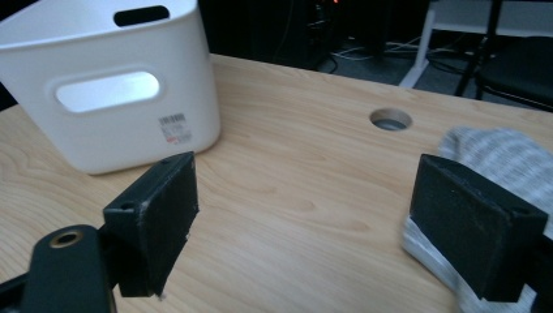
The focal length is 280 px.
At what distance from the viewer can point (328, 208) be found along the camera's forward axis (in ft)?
0.84

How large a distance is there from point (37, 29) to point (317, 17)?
1.68 metres

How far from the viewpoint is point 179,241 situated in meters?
0.08

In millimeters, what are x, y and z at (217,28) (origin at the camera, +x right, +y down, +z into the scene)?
(-320, -696, 1536)

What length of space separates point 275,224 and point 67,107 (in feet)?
0.70

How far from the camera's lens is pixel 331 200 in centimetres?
26.2

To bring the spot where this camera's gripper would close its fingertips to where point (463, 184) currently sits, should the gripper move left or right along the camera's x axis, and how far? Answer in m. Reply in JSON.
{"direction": "right", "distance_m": 0.040}

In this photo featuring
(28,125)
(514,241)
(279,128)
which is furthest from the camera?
(28,125)

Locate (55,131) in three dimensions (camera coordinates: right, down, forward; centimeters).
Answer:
(-20.5, -2.3, 26.1)

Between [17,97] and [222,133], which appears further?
[222,133]

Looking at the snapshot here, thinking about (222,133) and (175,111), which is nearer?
(175,111)

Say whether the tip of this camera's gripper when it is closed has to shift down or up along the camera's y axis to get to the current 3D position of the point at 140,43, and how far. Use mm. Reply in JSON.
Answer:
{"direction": "up", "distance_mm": 98}

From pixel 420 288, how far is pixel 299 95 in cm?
28.6

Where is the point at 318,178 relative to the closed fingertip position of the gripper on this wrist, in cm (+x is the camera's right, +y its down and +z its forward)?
(3.4, 1.5, 17.1)

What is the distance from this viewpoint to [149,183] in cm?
7.5

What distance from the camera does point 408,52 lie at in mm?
1801

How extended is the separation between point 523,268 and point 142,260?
8.6 cm

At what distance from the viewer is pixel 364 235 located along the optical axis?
231mm

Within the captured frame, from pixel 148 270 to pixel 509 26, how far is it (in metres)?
1.89

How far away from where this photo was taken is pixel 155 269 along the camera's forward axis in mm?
69

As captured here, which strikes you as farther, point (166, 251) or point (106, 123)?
point (106, 123)

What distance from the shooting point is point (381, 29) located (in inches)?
57.26

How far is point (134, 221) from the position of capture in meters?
0.06

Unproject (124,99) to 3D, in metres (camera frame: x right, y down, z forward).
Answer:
(-0.140, -0.052, 0.260)

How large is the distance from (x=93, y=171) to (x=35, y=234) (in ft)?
0.24

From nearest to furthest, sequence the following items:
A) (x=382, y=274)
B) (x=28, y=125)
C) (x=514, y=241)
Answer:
(x=514, y=241) → (x=382, y=274) → (x=28, y=125)

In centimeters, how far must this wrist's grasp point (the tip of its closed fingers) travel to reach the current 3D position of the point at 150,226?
6.1
